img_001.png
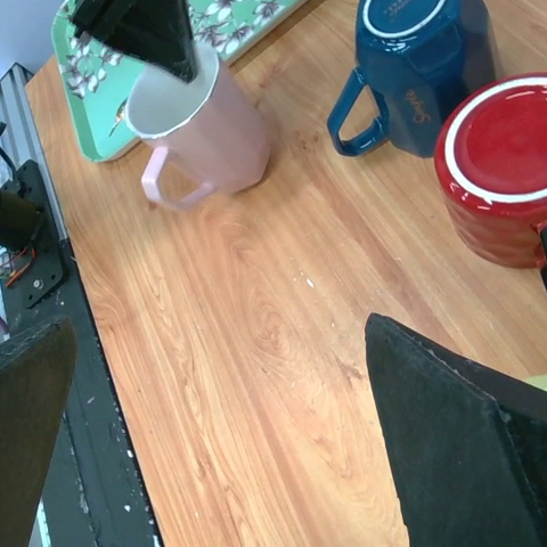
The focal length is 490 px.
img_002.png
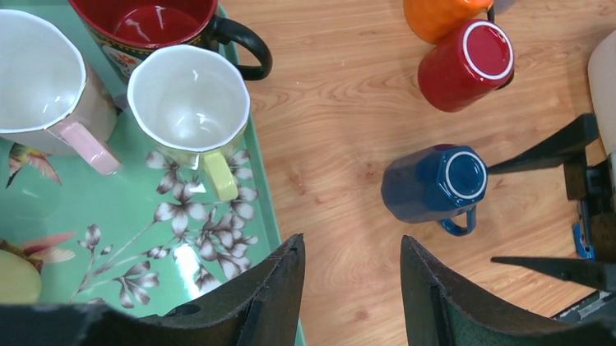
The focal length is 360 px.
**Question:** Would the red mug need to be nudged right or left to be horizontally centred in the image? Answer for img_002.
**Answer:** left

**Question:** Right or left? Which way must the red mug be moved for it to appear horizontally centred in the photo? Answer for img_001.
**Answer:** left

